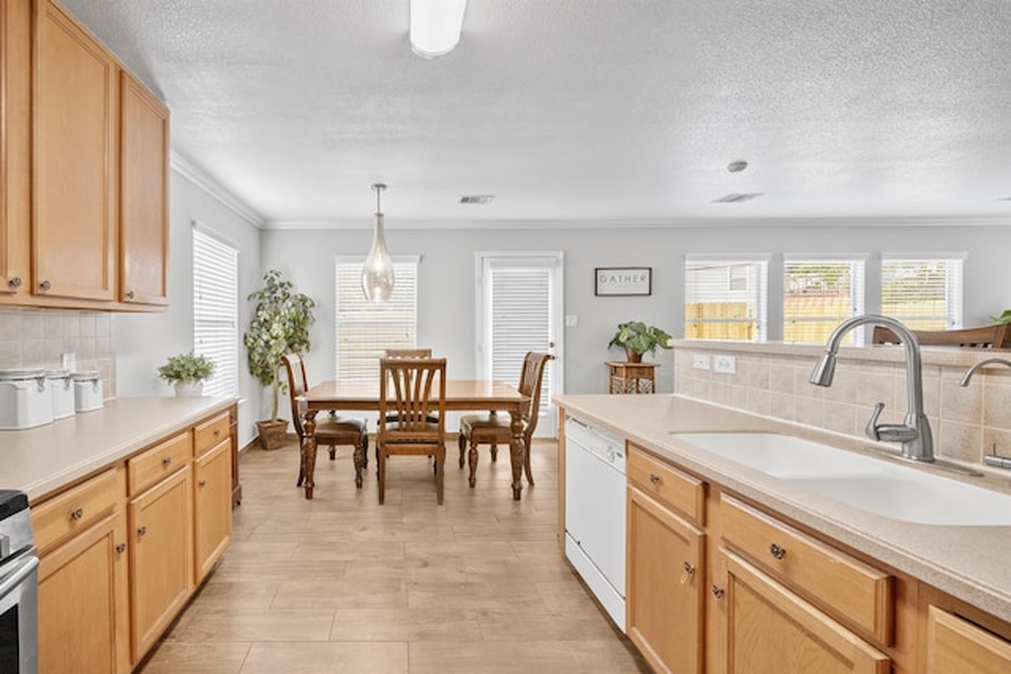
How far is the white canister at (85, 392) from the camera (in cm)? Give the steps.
Edge pixels: (87, 371), (87, 412)
Real span: about 16.9 cm
Span in the image = 412 - 371 = 41 px
Focal length: about 570 px
Distance = focal length * real span / span in the image = 570 * 16.9 / 41 = 235.0 cm
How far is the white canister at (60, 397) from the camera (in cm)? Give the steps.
Edge pixels: (57, 369), (66, 417)
Real span: about 18.9 cm
Span in the image = sqrt((66 - 57)^2 + (417 - 369)^2) = 49 px
Distance = focal length * real span / span in the image = 570 * 18.9 / 49 = 219.9 cm
